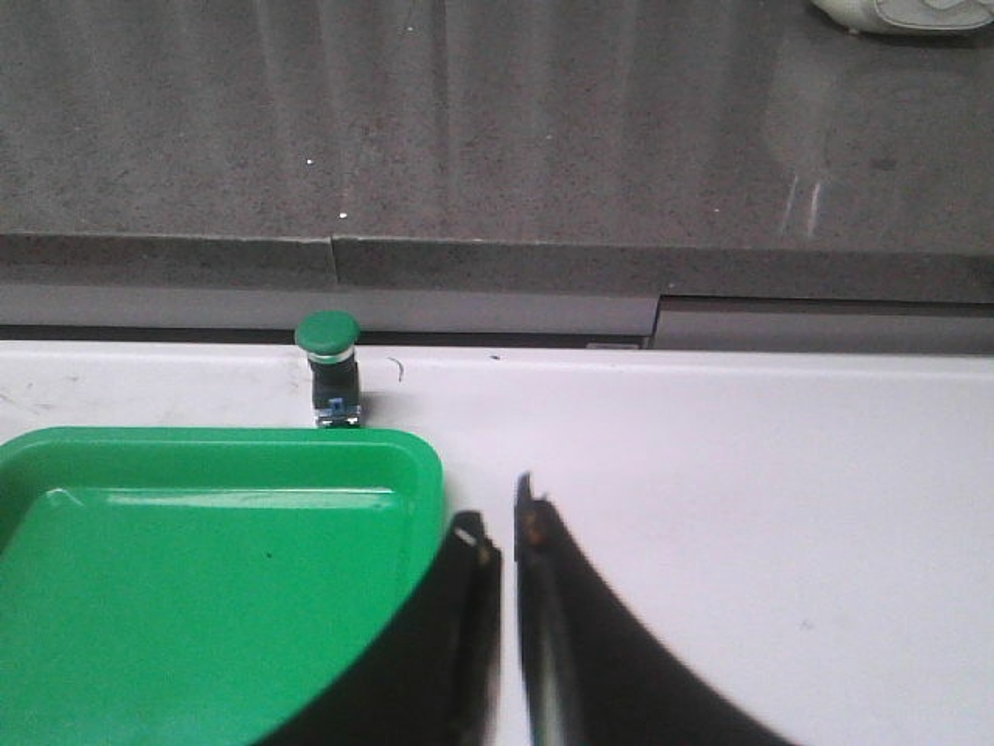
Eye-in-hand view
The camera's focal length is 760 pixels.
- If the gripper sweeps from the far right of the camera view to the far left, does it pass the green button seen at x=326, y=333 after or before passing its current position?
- After
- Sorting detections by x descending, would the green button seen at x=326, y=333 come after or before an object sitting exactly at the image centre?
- After
